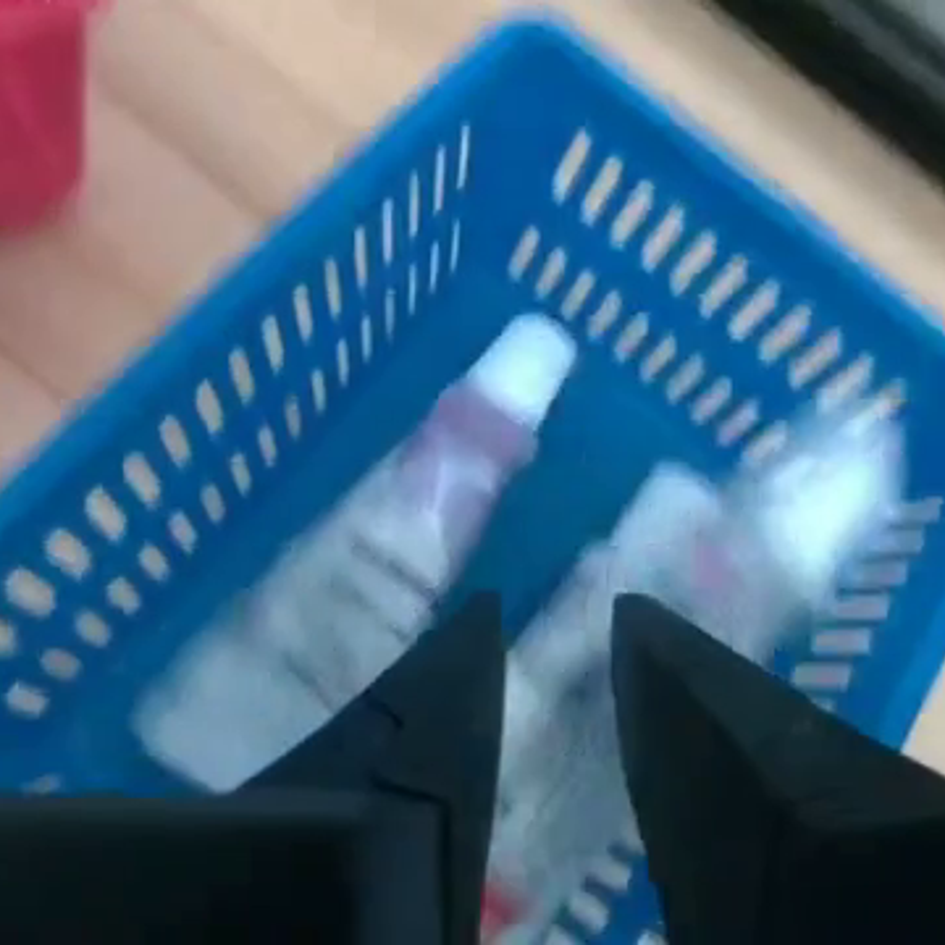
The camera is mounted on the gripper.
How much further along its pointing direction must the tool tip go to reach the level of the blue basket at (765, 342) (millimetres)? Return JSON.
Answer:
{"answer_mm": 61}
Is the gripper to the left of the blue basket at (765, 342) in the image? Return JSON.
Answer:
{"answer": true}
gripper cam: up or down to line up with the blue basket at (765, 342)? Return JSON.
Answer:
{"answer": "up"}
